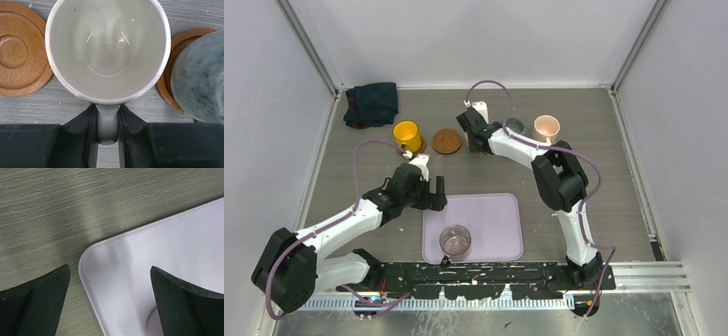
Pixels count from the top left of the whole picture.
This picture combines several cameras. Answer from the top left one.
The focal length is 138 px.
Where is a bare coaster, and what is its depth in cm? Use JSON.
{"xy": [17, 48], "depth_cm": 16.5}
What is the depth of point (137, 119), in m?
0.089
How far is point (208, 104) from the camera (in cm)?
10.5
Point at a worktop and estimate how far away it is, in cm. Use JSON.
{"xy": [196, 14], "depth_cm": 17.6}
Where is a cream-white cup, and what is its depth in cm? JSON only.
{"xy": [108, 48], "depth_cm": 16.0}
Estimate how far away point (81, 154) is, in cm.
6.1
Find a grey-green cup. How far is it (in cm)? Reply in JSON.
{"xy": [199, 77], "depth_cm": 11.0}
